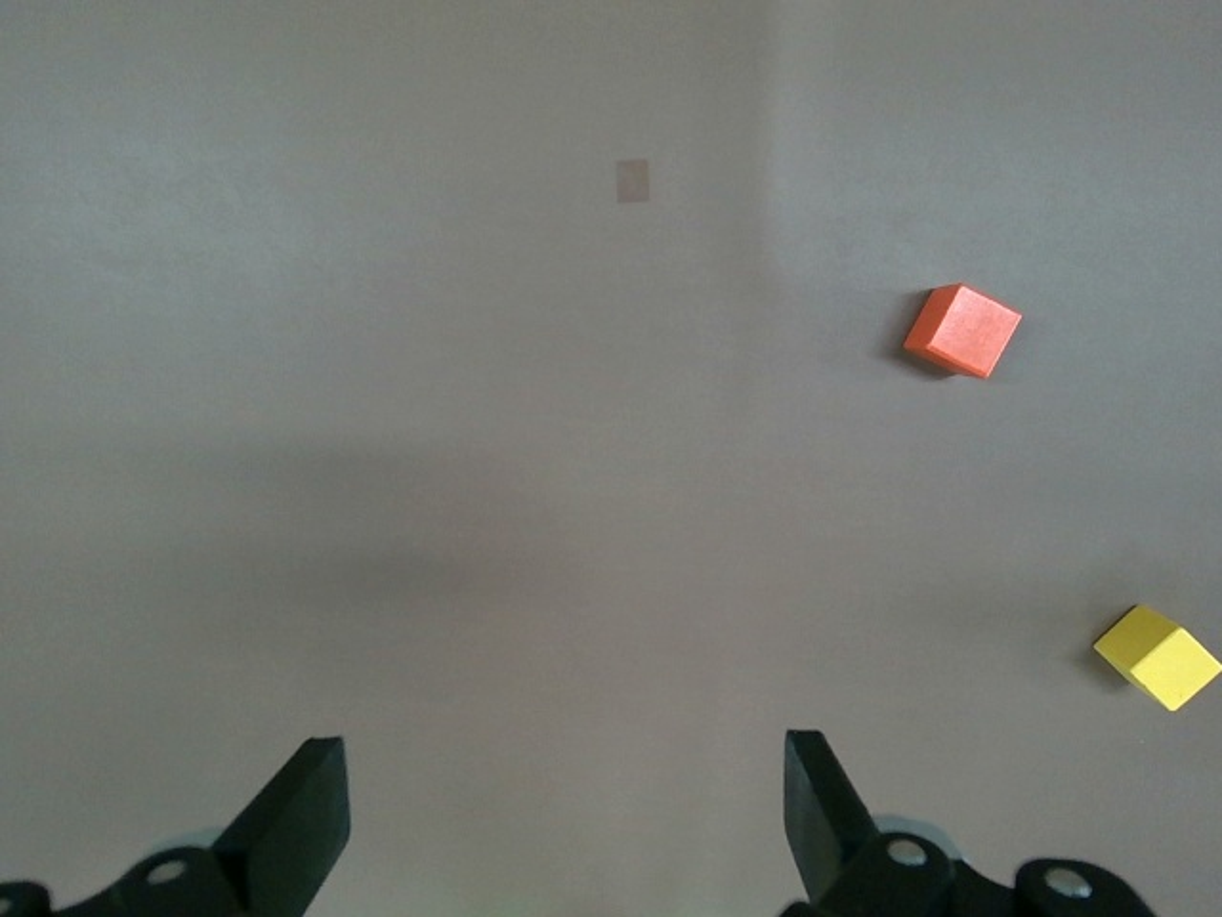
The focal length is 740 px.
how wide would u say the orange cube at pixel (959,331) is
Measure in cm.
6.2 cm
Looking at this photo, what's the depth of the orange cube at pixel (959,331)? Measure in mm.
505 mm
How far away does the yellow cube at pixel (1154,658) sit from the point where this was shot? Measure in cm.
54.3 cm
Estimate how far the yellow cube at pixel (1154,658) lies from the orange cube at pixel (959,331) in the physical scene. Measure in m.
0.288 m
